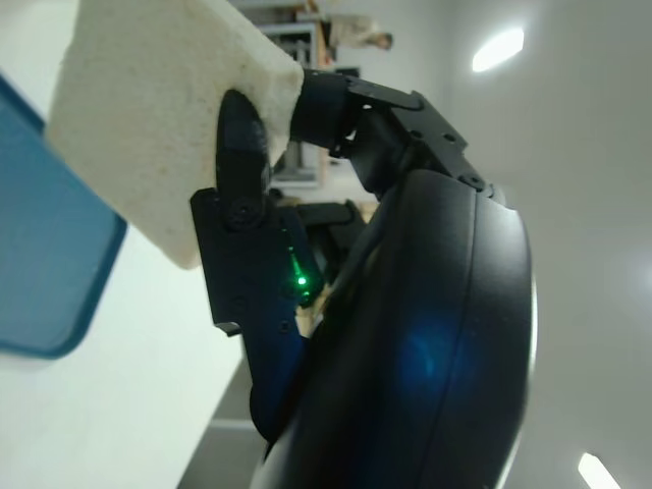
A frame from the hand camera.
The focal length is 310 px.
<question>Depth reading at the point at x=118, y=224? Measure in centimetres.</question>
<answer>35</answer>
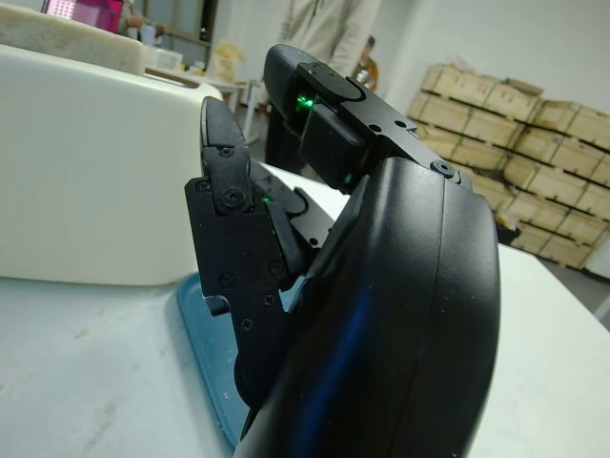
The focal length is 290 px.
<question>Depth reading at the point at x=438, y=146? Measure in centimetres.</question>
<answer>270</answer>
